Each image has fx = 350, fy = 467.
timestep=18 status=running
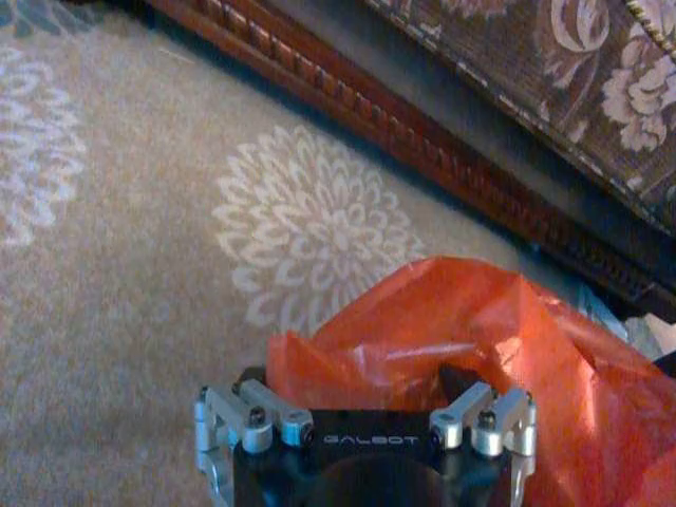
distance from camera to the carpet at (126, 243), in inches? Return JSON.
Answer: {"estimate_in": 16.8}
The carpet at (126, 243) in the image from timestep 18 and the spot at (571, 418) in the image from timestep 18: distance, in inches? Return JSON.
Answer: {"estimate_in": 18.5}
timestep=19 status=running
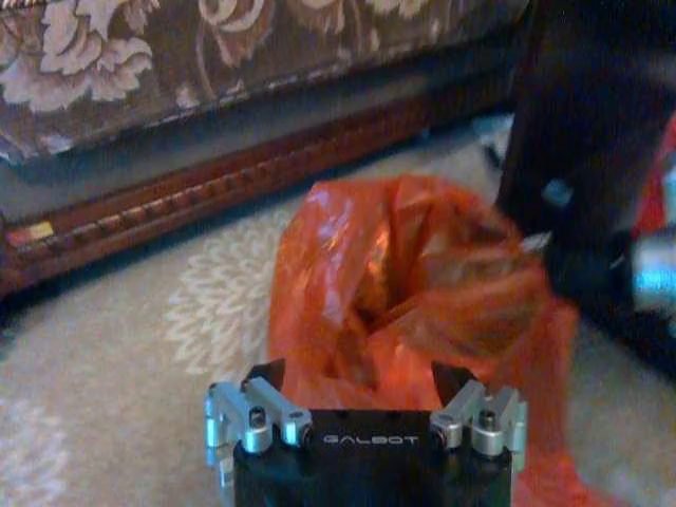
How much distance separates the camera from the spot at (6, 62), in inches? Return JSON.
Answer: {"estimate_in": 17.7}
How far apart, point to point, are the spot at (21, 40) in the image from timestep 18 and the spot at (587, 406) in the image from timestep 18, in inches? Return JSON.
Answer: {"estimate_in": 28.1}
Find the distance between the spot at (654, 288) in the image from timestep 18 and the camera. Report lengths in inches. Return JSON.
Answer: {"estimate_in": 40.6}
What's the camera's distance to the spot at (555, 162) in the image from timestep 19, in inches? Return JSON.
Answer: {"estimate_in": 24.6}
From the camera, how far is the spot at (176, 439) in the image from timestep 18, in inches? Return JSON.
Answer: {"estimate_in": 14.3}
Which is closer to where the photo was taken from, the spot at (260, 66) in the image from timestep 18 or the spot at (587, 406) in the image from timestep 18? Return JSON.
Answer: {"estimate": "spot at (587, 406) in the image from timestep 18"}
